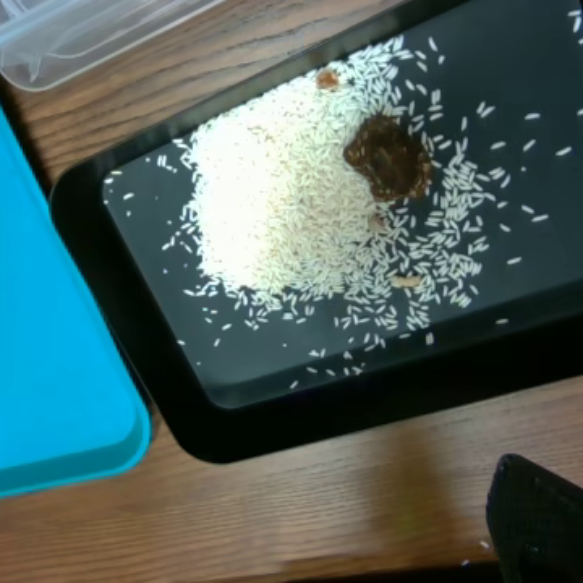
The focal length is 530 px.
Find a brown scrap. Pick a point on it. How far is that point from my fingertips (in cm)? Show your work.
Where the fingertips would meet: at (234, 482), depth ≈ 9.5 cm
Brown scrap: at (386, 154), depth ≈ 23.8 cm
Forward = object depth − fingertip depth = 23.8 − 9.5 = 14.3 cm
Right of the fingertips ≈ 6.9 cm
Down from the fingertips ≈ -9.6 cm
Straight-line distance = √(forward² + right² + down²) = √(14.3² + 6.9² + (-9.6)²) = 18.6 cm
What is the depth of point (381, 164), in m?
0.241
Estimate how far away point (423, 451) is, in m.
0.325
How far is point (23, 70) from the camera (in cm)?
26.9
